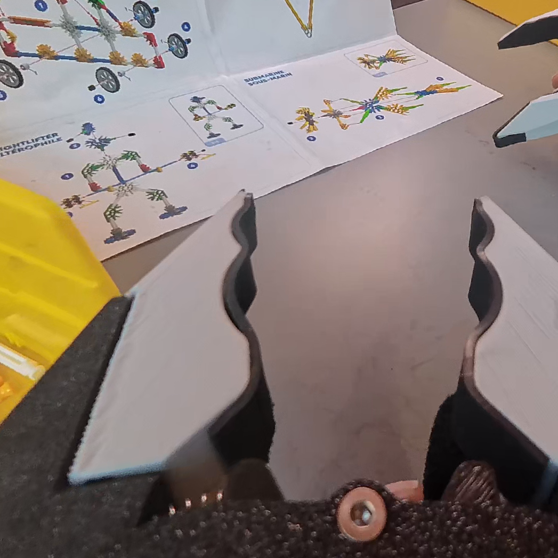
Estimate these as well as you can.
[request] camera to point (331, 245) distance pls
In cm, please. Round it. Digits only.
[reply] 24
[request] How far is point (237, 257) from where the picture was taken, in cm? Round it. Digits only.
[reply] 11
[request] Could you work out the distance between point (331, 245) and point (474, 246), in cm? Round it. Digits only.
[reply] 13
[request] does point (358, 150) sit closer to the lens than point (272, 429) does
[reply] No
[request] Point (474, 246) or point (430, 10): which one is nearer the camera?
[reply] point (474, 246)
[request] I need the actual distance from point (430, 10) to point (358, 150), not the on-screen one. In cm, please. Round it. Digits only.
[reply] 29
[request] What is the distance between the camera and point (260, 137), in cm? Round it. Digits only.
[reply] 31
